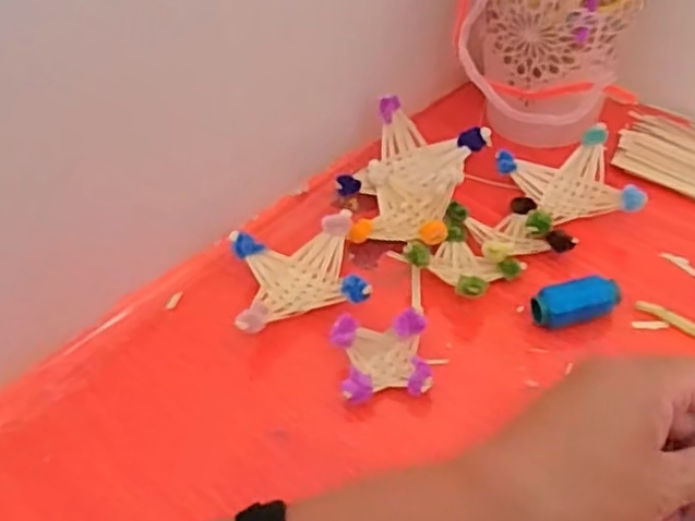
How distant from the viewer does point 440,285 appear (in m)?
0.503

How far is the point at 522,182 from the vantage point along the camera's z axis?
1.837 ft

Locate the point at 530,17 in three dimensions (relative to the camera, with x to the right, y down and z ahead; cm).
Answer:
(12.8, -16.9, 51.5)

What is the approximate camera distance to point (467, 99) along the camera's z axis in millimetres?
642

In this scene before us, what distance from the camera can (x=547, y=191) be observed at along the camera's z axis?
0.561m

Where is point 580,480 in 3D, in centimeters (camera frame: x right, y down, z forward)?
(8.8, 8.3, 27.9)

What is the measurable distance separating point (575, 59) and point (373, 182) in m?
0.172

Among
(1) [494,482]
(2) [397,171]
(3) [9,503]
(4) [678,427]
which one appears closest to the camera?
(1) [494,482]

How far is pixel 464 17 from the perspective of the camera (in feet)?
1.760

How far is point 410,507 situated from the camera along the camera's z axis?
0.279 metres

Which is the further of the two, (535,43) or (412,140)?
(412,140)

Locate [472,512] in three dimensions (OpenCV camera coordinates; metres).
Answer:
(0.047, 0.095, 0.278)

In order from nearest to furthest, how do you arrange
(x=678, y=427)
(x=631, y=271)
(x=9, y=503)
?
(x=678, y=427), (x=9, y=503), (x=631, y=271)

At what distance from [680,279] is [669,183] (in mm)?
93

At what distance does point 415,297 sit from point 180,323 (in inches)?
6.29

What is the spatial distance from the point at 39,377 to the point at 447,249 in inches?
10.95

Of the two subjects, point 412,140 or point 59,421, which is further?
point 412,140

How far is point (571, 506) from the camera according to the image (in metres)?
0.277

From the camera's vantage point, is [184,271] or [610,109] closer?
[184,271]

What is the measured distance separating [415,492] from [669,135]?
429mm

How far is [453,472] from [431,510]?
0.017 metres

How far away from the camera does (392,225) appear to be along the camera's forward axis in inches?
21.46

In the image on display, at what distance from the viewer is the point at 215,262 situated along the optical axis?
20.79 inches
